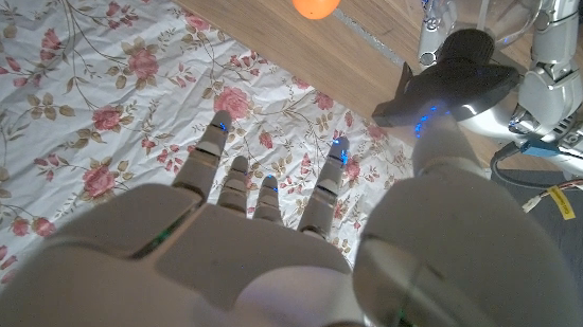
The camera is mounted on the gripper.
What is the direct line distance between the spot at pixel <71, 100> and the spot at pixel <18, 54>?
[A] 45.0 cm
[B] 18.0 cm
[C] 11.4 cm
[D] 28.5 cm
C
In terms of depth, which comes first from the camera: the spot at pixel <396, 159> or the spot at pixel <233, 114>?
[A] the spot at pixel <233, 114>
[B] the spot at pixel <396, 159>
A
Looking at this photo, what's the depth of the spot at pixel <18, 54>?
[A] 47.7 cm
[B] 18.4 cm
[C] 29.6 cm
A
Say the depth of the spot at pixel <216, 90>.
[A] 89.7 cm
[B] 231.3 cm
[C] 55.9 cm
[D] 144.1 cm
C
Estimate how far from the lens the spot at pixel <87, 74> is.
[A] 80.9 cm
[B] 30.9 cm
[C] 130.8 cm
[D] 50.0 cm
D
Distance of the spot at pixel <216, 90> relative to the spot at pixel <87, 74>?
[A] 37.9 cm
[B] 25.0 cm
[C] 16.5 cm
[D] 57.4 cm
B
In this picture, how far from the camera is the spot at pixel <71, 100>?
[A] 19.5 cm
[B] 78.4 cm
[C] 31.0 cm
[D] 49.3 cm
D
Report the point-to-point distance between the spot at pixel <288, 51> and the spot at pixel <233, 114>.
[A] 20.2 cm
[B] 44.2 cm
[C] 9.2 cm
A
